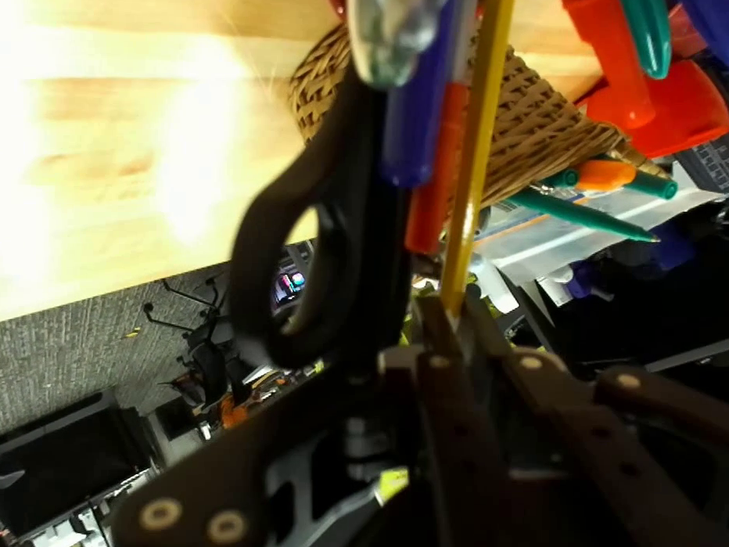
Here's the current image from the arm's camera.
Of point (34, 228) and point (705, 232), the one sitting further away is point (705, 232).
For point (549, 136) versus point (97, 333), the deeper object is point (97, 333).
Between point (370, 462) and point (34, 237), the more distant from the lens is point (34, 237).
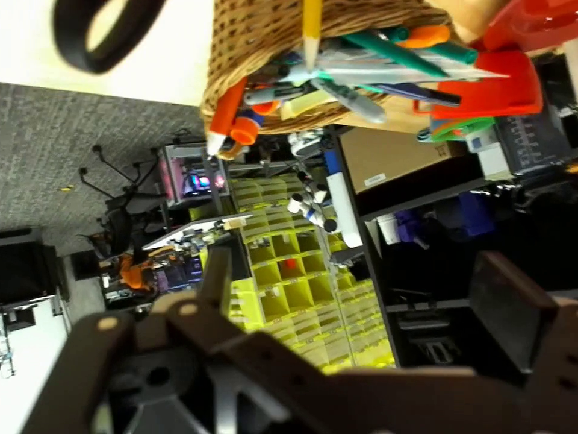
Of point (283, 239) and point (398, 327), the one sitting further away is point (283, 239).
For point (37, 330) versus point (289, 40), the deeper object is point (37, 330).
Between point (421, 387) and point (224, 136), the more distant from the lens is point (224, 136).
